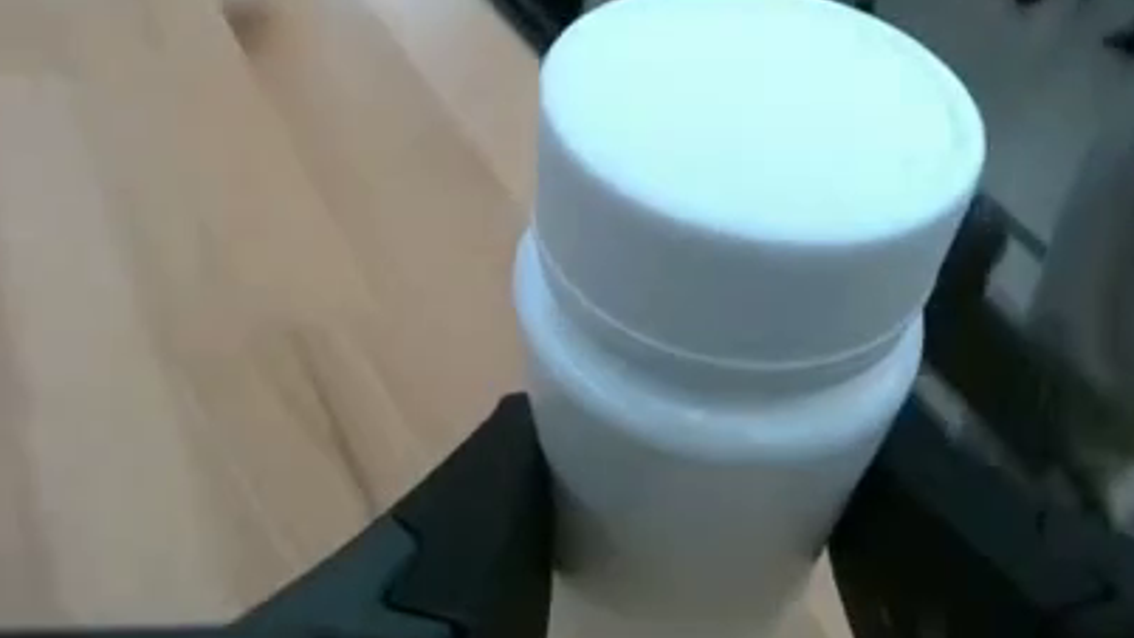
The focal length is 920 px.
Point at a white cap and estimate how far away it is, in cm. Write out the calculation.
Location: (763, 134)
Endpoints: (540, 165), (974, 189)
Apparent size = sqrt((974 - 540)^2 + (189 - 165)^2) = 435 px
True size: about 3.1 cm
Depth = focal length * true size / apparent size = 920 * 3.1 / 435 = 6.6 cm
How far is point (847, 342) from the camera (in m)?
0.07
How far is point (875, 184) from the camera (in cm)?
6.3
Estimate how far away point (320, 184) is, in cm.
22.5
